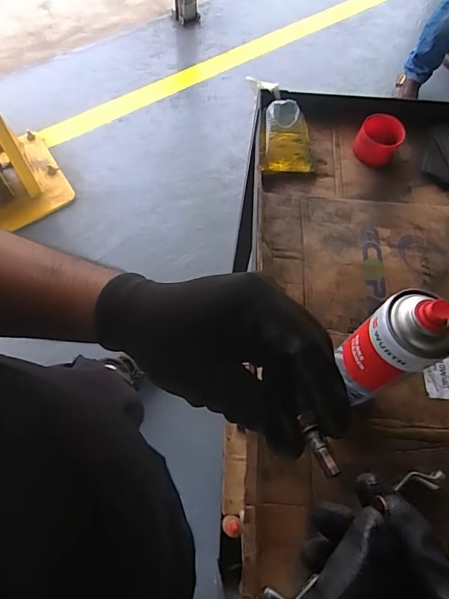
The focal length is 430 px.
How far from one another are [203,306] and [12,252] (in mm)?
152

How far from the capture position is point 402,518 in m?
0.220

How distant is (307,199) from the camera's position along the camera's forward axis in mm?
658

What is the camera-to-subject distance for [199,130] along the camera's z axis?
1.787 meters

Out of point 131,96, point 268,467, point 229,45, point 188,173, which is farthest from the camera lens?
point 229,45

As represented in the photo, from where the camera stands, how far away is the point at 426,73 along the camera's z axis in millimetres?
1950

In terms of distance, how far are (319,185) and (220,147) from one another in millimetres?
1195

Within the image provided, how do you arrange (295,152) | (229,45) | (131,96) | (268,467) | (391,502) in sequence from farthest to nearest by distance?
(229,45) > (131,96) > (295,152) > (268,467) > (391,502)

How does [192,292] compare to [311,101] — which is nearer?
[192,292]

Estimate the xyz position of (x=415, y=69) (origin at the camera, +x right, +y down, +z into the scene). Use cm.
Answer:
(88.2, -106.8, 193.9)

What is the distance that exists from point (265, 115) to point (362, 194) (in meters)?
0.206

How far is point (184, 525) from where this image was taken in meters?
0.518

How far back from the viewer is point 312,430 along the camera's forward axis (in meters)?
0.229

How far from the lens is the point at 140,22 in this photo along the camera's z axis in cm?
204.9

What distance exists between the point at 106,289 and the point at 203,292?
0.065m

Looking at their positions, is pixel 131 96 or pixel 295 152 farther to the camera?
pixel 131 96

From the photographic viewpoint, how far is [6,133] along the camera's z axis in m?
1.378

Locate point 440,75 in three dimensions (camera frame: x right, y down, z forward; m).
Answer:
(1.116, -1.162, 2.173)

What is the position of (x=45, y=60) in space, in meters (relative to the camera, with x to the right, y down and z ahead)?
(-0.843, -1.125, 1.887)

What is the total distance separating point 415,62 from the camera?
1917mm

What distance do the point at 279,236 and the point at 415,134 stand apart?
0.326m

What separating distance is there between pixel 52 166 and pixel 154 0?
126.7cm

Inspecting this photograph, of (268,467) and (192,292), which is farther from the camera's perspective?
(268,467)
